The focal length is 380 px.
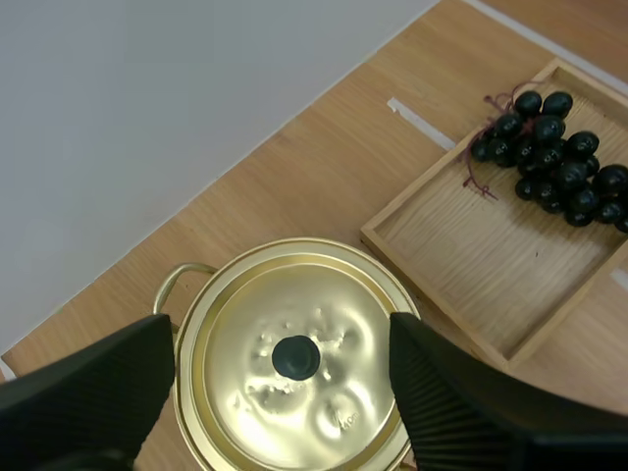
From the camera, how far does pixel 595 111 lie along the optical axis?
356 millimetres

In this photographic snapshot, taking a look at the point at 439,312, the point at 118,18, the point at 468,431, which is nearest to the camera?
the point at 468,431

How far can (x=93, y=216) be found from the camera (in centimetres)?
31.4

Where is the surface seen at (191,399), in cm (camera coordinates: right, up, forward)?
(-8.5, -11.0, 24.8)

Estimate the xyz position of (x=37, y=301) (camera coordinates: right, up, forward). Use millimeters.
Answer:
(-254, -62, 338)

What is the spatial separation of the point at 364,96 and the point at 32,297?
1.208 feet

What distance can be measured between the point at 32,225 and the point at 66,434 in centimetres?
27.2

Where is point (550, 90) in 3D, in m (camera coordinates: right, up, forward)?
(0.226, 0.140, 0.370)

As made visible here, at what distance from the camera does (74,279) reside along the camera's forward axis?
350 mm

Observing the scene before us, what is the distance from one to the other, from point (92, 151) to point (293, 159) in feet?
0.592

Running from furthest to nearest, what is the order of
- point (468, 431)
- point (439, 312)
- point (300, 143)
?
point (300, 143)
point (439, 312)
point (468, 431)

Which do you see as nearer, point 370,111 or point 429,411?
point 429,411

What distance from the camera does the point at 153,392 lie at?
10.3 cm

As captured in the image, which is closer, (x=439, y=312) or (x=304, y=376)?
(x=304, y=376)

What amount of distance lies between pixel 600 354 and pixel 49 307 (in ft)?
1.560

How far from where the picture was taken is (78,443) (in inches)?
2.86

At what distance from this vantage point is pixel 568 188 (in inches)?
11.43

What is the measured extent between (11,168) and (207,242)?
16.3cm

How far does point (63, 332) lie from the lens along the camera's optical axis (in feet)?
1.163

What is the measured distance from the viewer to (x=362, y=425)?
9.24 inches

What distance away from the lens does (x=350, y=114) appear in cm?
39.9

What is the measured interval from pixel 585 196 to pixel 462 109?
14.9cm

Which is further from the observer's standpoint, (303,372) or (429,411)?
(303,372)
